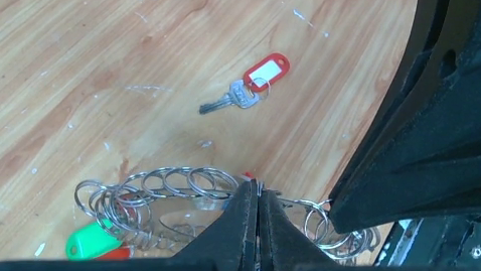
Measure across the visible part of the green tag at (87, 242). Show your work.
Real span ~ 3.0 cm
Edge pixels: (65, 252), (108, 234)
Apparent span = sqrt((108 - 65)**2 + (252 - 234)**2) = 47 px
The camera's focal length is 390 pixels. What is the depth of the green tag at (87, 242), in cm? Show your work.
Depth = focal length * real span / apparent span = 390 * 3.0 / 47 = 24.9 cm
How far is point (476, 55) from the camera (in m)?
0.12
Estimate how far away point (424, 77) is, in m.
0.14
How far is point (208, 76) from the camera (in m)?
0.33
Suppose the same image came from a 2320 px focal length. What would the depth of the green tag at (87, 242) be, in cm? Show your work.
Depth = focal length * real span / apparent span = 2320 * 3.0 / 47 = 148.1 cm
